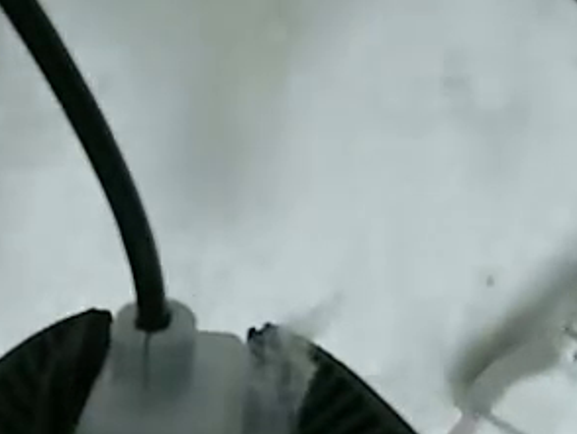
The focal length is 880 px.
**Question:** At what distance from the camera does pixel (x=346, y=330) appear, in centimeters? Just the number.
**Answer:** 18.9

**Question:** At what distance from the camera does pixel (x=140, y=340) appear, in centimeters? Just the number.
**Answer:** 12.0

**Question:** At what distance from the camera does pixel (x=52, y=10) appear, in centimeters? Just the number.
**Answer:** 15.6

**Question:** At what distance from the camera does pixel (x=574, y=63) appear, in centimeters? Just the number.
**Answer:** 18.0

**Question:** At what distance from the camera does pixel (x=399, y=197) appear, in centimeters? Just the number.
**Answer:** 18.2

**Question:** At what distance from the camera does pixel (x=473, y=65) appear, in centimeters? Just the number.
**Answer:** 17.6

